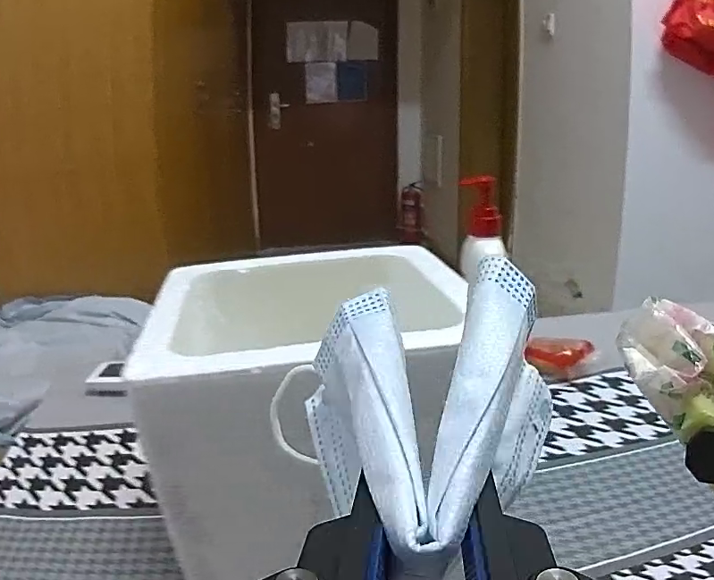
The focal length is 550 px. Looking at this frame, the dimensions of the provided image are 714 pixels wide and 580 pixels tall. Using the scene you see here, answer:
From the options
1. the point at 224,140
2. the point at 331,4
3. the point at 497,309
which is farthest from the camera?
the point at 331,4

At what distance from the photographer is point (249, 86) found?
372.4 centimetres

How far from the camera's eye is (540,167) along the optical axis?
196.7 cm

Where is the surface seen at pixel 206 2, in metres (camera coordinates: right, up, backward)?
(-0.649, 1.195, -2.010)

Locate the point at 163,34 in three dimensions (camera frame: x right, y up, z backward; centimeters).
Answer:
(-55.8, 71.8, -136.3)

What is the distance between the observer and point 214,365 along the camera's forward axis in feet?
0.730

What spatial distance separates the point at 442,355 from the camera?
0.235 metres

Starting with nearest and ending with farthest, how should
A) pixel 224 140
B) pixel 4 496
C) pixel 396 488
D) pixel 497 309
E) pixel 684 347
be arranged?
pixel 396 488
pixel 497 309
pixel 684 347
pixel 4 496
pixel 224 140

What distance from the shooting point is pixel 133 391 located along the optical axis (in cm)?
21.5

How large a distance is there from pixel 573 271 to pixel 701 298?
45.3 cm

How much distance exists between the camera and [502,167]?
273.5 cm

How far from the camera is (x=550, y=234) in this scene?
1936 millimetres

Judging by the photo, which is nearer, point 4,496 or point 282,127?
point 4,496

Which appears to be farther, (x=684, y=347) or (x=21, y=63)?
(x=21, y=63)

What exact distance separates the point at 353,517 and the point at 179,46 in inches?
70.75

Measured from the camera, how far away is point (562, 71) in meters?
1.714

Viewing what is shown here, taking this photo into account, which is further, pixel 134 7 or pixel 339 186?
pixel 339 186

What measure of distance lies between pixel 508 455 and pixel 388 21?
4032 mm

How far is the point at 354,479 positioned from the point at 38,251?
1599 millimetres

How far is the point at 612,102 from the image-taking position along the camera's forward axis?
142.6 cm

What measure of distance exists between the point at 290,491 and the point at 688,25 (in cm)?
153.1

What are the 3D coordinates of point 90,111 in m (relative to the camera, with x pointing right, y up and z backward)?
(-0.724, 0.486, -1.307)

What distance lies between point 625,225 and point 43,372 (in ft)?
5.171
